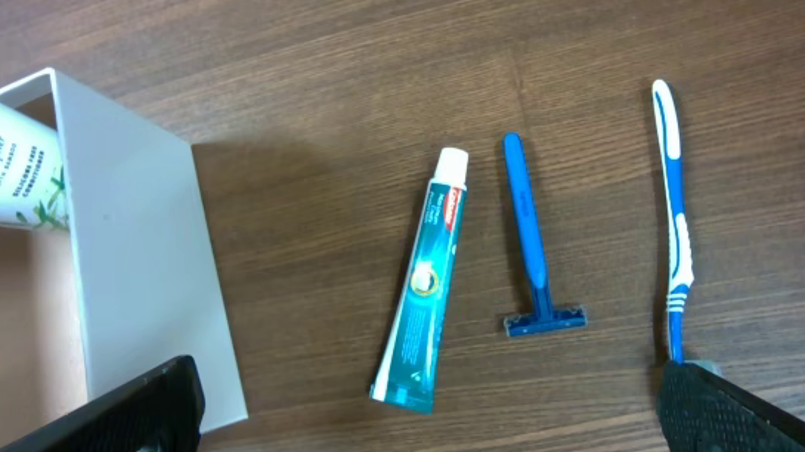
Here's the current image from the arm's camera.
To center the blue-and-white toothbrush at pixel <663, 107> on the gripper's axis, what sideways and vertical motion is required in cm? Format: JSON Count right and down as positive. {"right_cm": 12.3, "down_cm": -1.1}
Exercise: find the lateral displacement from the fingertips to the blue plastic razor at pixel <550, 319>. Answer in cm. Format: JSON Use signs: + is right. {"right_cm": 5.5}
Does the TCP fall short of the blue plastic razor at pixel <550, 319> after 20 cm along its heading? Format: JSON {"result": false}
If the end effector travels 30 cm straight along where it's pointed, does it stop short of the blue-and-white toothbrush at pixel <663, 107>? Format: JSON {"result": false}
